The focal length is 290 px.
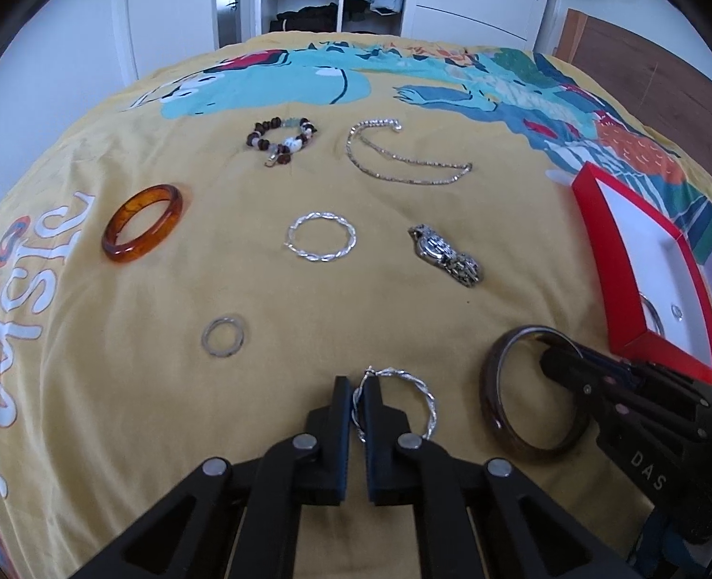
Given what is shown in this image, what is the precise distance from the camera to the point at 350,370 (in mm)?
124

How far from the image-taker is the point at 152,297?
0.135 meters

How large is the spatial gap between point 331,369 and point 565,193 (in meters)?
0.280

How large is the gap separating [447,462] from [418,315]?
87 millimetres

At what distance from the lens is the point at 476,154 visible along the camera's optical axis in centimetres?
24.3

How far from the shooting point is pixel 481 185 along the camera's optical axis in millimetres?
215

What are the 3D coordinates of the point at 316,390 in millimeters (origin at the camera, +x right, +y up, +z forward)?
(-17, -42, 117)

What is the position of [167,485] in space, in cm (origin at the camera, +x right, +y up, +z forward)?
(-8.0, -8.0, 8.2)

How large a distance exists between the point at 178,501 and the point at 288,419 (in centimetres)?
6.6

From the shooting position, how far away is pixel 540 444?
107 mm

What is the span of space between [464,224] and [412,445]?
155 mm

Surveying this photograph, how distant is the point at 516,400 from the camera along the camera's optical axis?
12.1cm

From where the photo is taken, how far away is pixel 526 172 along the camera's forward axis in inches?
9.37

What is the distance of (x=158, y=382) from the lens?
109 mm

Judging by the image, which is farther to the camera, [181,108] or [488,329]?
[181,108]

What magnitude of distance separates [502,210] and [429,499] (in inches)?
8.11

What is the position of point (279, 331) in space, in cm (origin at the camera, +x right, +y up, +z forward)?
(-3.6, -1.9, 13.2)

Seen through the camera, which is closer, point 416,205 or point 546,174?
point 416,205

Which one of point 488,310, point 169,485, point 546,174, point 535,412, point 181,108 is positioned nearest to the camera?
point 169,485

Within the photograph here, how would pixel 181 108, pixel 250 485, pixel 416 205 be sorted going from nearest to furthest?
pixel 250 485, pixel 416 205, pixel 181 108

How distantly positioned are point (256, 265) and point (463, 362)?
11.9 cm

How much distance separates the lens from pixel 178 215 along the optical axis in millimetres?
174

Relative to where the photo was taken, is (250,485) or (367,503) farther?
(367,503)
